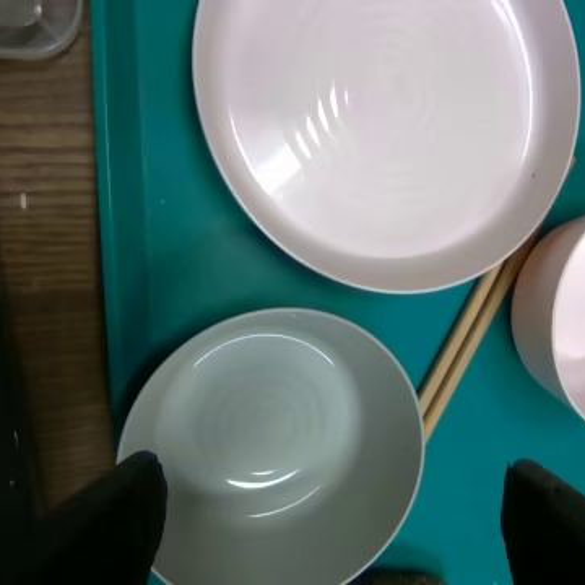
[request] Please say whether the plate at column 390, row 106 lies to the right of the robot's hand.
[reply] Yes.
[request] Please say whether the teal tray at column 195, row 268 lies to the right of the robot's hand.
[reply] No.
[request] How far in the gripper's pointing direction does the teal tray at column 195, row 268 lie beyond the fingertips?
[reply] Approx. 0.140 m.
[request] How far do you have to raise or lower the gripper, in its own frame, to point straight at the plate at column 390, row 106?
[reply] Up: 0.042 m.
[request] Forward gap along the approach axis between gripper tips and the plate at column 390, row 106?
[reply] Approx. 0.191 m.
